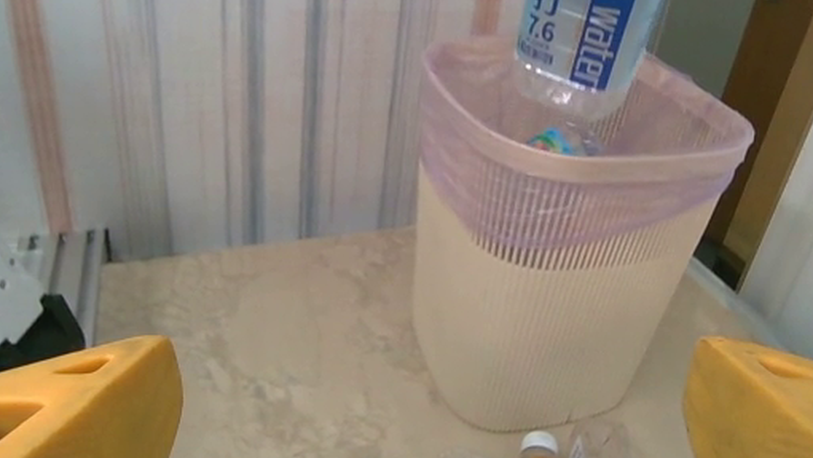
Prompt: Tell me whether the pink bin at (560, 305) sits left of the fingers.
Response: no

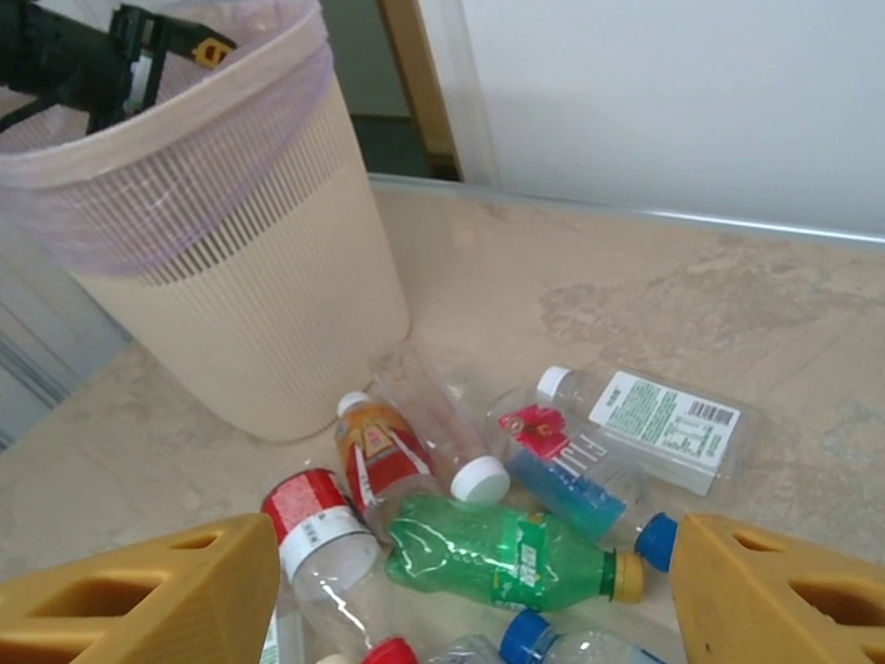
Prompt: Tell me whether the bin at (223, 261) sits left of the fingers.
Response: yes

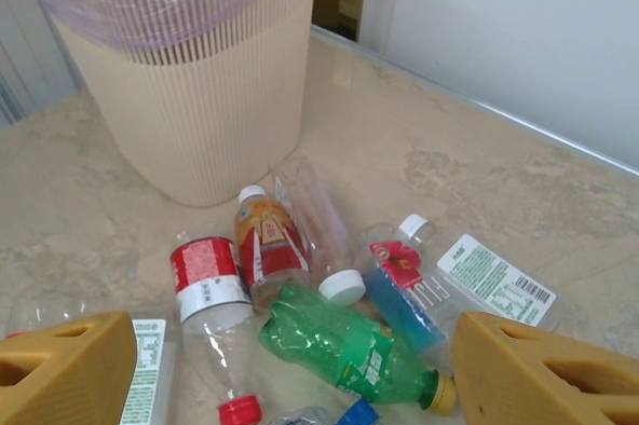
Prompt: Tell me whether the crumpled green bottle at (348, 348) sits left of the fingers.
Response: no

